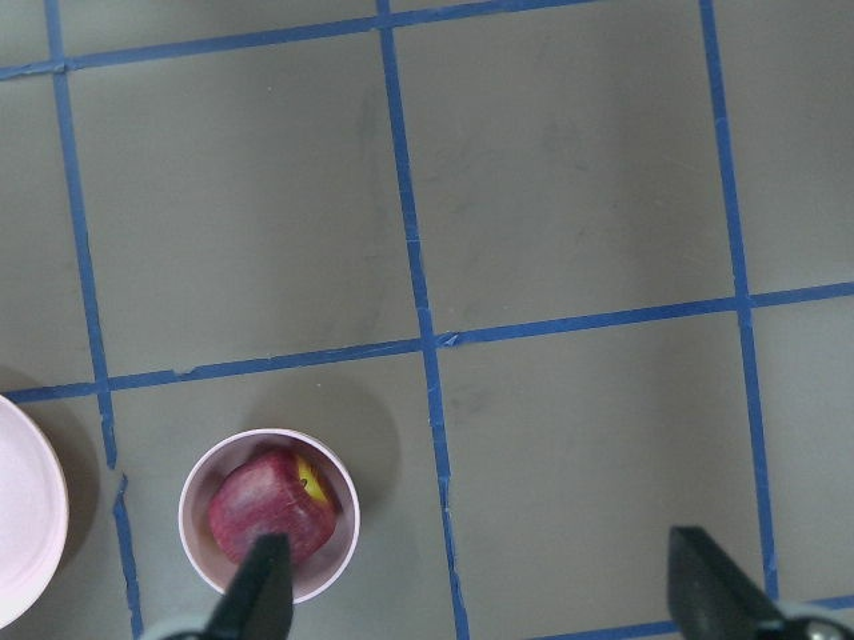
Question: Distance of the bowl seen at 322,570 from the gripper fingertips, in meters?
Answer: 0.297 meters.

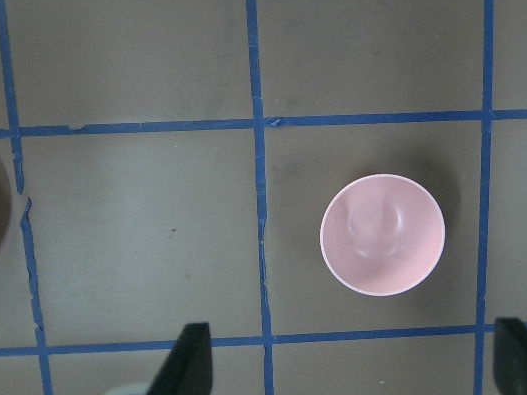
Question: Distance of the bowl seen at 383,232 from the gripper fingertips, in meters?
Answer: 0.338 meters.

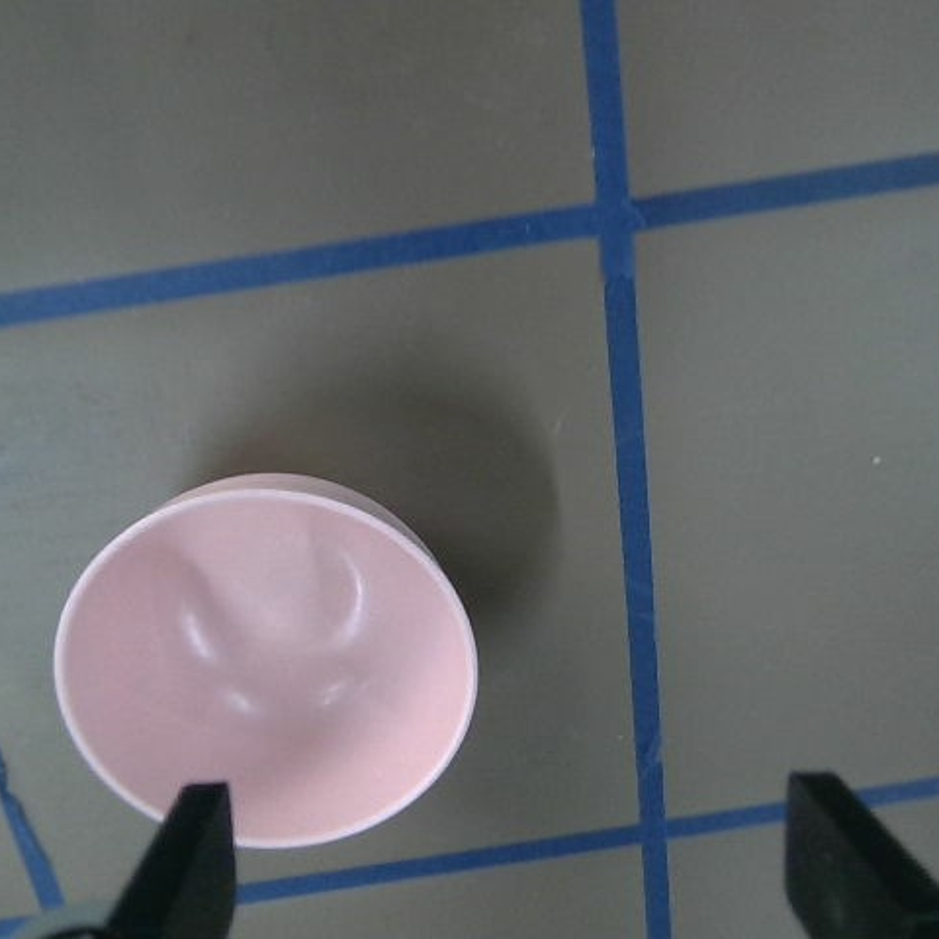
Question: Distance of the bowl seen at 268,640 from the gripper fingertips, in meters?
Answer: 0.172 meters.

